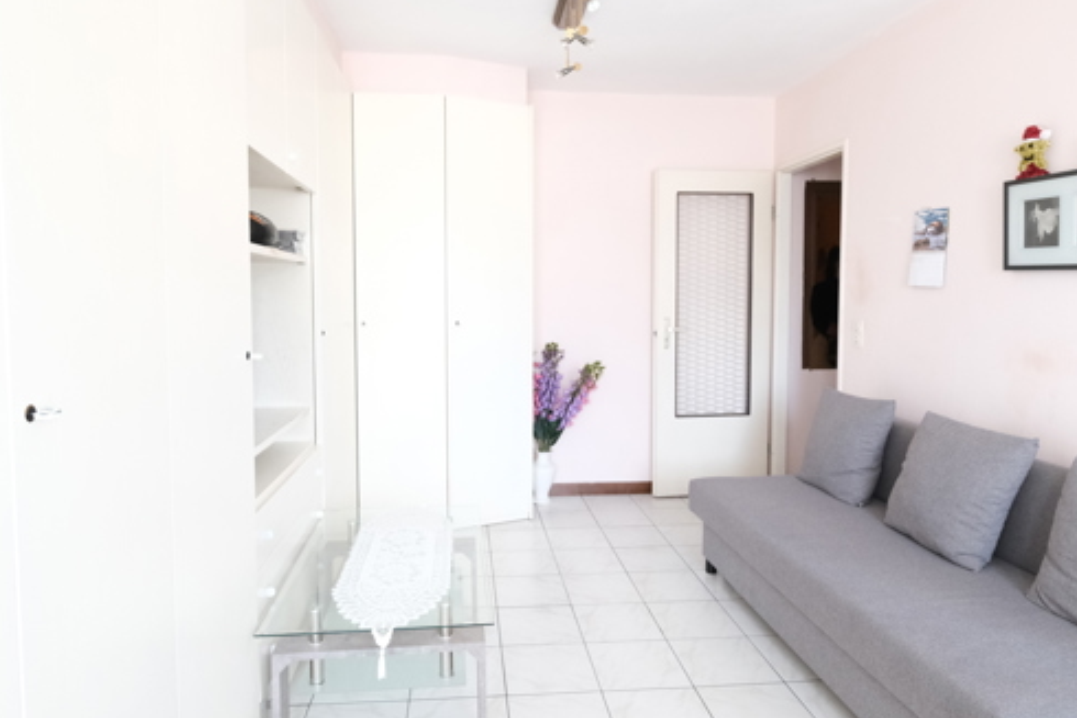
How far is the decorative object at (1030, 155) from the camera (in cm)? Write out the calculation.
Edge pixels: (1033, 124), (1029, 178)
Physical span: about 18.1 cm
Apparent span = sqrt((1033 - 1029)^2 + (178 - 124)^2) = 54 px
Focal length: about 660 px
Distance from the camera = focal length * physical span / apparent span = 660 * 18.1 / 54 = 221.2 cm
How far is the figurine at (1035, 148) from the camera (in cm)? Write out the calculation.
Edge pixels: (1033, 124), (1029, 178)
Physical span: about 18.1 cm
Apparent span = sqrt((1033 - 1029)^2 + (178 - 124)^2) = 54 px
Distance from the camera = focal length * physical span / apparent span = 660 * 18.1 / 54 = 221.2 cm
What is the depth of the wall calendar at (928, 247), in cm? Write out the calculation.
Edge pixels: (932, 207), (925, 287)
Physical span: about 33.8 cm
Apparent span = sqrt((932 - 925)^2 + (287 - 207)^2) = 80 px
Distance from the camera = focal length * physical span / apparent span = 660 * 33.8 / 80 = 278.8 cm
